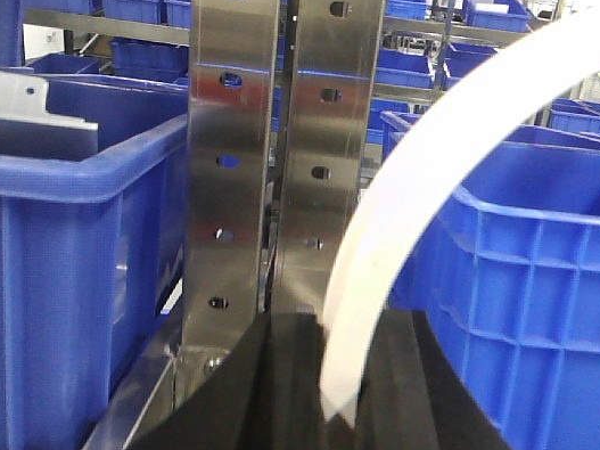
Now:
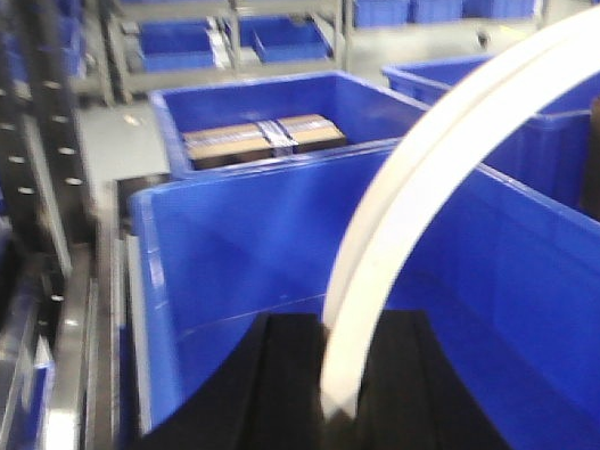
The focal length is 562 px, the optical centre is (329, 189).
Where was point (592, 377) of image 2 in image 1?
out of view
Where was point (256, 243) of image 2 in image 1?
hidden
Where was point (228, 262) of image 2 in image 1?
hidden
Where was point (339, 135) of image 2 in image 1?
hidden
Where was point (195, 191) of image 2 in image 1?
hidden
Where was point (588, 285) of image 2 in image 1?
out of view
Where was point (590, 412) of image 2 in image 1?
out of view
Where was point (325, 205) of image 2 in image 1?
[519, 186]
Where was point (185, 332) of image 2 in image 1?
hidden
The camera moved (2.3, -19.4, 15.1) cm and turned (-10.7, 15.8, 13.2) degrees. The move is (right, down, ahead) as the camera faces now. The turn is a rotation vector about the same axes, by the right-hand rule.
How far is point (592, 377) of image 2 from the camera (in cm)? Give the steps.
Same point in image 1: out of view, so can't triangulate
Depth ≈ 44.8 cm
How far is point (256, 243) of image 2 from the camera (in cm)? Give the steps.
Same point in image 1: hidden, so can't triangulate
Depth ≈ 59.6 cm
